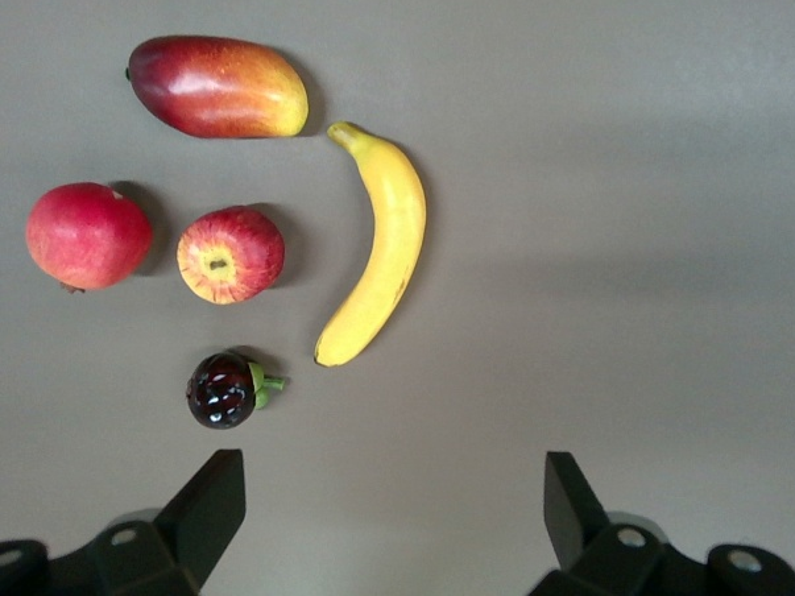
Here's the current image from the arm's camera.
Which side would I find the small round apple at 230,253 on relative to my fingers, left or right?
Hmm, left.
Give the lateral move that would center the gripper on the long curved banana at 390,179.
0.6 inches left, roughly.
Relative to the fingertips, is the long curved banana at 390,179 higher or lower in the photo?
In the photo, the long curved banana at 390,179 appears higher than the fingertips.
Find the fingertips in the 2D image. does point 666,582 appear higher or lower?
Point 666,582 is lower in the 2D image.
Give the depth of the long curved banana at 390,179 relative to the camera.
Approximately 14.2 inches.
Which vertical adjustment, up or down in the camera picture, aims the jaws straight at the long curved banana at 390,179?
I'd say up.
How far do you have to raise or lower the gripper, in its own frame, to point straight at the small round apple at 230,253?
You'd move 2.6 inches up.
